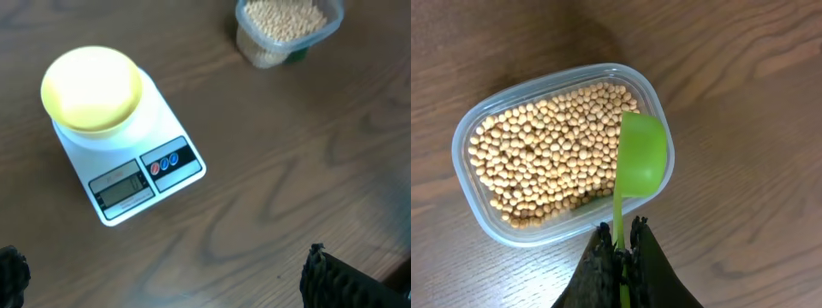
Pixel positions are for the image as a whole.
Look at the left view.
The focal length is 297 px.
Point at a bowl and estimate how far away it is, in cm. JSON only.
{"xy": [91, 89], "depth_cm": 39.0}
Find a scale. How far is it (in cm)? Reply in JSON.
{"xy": [147, 173], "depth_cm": 38.0}
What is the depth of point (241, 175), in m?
0.410
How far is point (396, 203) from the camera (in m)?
0.416
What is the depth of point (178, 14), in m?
0.512
